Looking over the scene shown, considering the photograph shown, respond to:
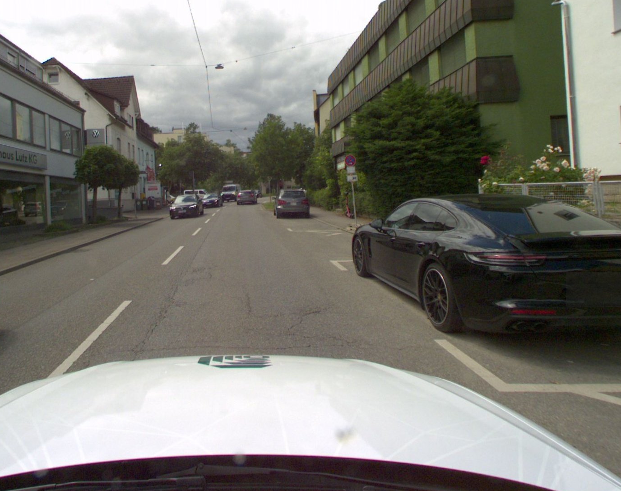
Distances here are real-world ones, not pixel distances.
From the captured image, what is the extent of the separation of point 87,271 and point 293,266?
410 cm

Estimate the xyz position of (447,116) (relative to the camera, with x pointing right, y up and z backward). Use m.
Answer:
(4.27, 4.13, -14.79)

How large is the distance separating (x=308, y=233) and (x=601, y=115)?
8.15 meters

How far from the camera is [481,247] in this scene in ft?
14.8

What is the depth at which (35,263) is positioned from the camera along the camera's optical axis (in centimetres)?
948

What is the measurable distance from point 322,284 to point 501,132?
11.7 meters

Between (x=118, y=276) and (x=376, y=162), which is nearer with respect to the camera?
(x=118, y=276)

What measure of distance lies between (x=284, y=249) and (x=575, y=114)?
7946 mm

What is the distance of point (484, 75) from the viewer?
51.4ft

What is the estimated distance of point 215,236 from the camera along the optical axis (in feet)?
45.7

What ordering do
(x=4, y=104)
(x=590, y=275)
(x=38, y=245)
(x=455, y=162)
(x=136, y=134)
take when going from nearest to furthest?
1. (x=590, y=275)
2. (x=38, y=245)
3. (x=455, y=162)
4. (x=4, y=104)
5. (x=136, y=134)

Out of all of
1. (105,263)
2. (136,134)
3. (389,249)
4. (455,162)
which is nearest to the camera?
(389,249)

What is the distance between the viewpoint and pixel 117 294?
6204 mm

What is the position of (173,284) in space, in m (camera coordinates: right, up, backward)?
(-2.22, -0.64, -6.90)

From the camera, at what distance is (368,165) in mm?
16770

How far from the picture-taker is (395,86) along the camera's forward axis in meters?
17.1

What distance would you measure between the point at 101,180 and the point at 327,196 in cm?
1372

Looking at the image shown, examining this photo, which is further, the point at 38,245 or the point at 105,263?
the point at 38,245

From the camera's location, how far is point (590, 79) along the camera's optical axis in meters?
11.5

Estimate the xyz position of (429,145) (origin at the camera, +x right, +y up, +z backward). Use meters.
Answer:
(3.84, 3.34, -15.34)

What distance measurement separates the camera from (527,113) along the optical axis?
16.2 meters

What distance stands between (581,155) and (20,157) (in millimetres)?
20386

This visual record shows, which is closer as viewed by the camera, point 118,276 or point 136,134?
point 118,276
